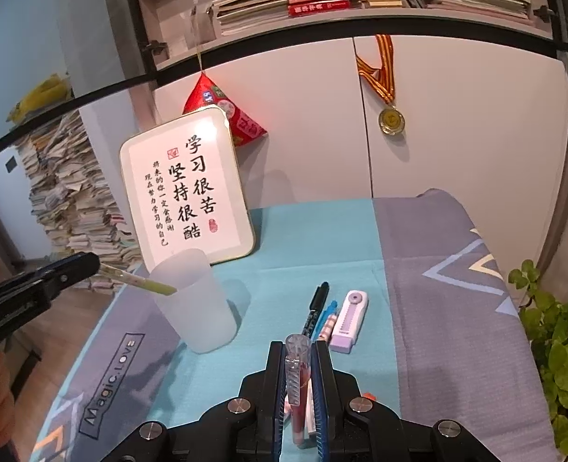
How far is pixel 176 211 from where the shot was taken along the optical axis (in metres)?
0.433

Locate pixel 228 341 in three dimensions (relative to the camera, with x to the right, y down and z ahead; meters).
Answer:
(-0.064, 0.123, 0.307)

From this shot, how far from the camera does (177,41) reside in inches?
25.77

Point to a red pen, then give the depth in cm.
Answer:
[298, 386], 10.8 cm

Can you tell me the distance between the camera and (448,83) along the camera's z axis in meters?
0.494

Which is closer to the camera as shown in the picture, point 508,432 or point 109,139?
point 508,432

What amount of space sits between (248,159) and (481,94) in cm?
58.5

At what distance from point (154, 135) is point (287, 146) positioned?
13.50 inches

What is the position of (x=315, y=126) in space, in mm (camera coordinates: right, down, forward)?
(70, -244, 638)

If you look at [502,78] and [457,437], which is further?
[502,78]

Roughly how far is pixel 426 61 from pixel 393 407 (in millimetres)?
627

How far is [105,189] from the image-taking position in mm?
933

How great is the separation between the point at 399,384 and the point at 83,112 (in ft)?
3.241

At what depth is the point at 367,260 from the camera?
37.4cm

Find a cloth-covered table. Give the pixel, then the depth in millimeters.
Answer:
[440,283], 310 millimeters

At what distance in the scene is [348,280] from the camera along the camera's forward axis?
13.83 inches

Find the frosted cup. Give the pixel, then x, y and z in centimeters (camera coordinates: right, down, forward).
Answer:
(201, 301), at (-8.1, 6.8, 27.0)

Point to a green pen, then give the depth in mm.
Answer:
(150, 284), 258 mm

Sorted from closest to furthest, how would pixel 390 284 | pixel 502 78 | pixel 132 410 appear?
pixel 132 410, pixel 390 284, pixel 502 78

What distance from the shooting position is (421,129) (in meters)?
0.572

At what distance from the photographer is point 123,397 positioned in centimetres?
25.9
